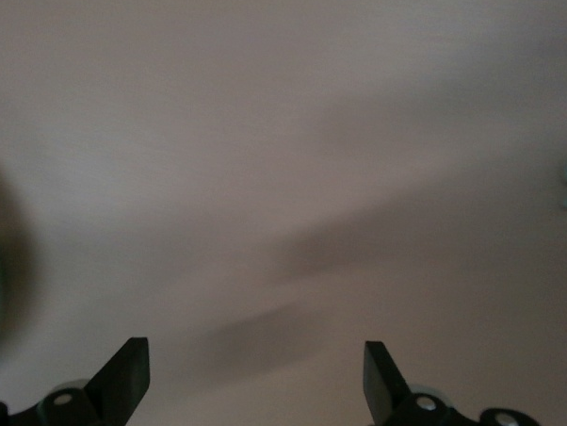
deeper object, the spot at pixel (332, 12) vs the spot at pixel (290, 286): spot at pixel (290, 286)
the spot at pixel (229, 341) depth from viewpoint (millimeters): 244
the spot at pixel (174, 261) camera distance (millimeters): 234
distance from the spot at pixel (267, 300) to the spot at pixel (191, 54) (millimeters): 156
